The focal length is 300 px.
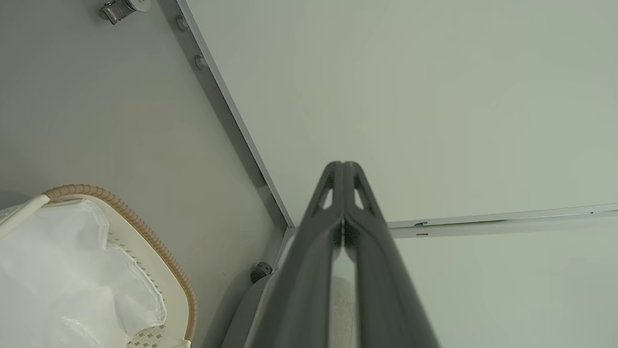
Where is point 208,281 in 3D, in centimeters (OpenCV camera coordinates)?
(-23.1, 24.9, 72.5)

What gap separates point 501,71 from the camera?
0.555m

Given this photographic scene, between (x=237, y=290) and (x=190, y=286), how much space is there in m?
0.373

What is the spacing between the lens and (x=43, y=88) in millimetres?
441

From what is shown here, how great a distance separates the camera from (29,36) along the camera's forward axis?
0.426m

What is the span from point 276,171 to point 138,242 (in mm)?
459

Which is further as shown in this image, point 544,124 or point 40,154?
point 544,124

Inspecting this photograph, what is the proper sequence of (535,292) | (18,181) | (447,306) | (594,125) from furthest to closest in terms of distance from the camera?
(447,306) > (535,292) > (594,125) > (18,181)

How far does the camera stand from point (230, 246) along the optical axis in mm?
811

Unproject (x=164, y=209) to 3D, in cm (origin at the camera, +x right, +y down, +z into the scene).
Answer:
(-28.9, 7.0, 62.6)

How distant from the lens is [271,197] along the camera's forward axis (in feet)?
3.360

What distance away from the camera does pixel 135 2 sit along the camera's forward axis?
1.688 feet

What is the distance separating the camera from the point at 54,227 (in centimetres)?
37.4

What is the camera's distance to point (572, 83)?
533mm

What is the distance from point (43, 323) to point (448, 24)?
2.509ft

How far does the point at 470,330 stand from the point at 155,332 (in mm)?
1200

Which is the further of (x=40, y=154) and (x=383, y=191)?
(x=383, y=191)

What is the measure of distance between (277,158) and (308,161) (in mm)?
85

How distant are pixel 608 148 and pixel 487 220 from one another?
337 millimetres

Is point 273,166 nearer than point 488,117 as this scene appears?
No

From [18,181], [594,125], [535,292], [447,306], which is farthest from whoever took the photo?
[447,306]

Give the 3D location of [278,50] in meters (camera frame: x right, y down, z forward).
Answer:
(-0.064, -0.267, 0.634)

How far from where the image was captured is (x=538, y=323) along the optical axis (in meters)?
1.066
